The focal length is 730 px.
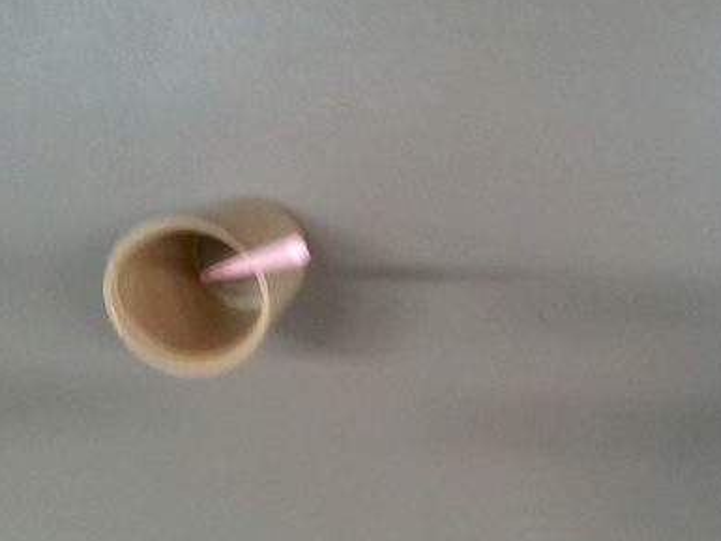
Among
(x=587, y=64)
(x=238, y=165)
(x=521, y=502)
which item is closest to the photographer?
(x=587, y=64)

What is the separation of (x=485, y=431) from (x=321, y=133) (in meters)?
0.230

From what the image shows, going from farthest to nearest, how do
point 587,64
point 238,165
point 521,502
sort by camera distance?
point 521,502 → point 238,165 → point 587,64

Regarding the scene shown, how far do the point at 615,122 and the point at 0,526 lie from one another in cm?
52.0

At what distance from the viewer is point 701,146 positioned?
44.4 cm

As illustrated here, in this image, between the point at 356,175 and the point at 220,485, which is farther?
the point at 220,485

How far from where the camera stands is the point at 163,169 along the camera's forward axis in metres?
0.478

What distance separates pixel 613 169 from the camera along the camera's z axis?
0.452 meters

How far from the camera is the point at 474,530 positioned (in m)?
0.514

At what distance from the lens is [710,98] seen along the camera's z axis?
0.438 m

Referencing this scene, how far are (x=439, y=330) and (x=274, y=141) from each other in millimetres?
162

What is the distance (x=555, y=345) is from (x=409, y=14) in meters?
0.231

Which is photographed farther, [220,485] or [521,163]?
[220,485]

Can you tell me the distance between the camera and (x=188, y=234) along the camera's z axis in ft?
1.514

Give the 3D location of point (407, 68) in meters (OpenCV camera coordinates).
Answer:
(0.030, -0.123, 0.451)

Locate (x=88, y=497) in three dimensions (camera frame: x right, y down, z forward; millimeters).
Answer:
(-197, 166, 534)

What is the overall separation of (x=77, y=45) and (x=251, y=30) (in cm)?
10.8

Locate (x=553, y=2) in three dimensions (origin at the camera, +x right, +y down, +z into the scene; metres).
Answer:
(0.116, -0.160, 0.436)

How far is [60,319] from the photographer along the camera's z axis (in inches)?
19.94

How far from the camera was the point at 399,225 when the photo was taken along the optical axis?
1.549ft

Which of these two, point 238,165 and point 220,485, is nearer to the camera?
point 238,165

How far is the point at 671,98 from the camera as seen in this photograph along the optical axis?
44.0 centimetres

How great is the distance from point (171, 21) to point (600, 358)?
0.347 metres
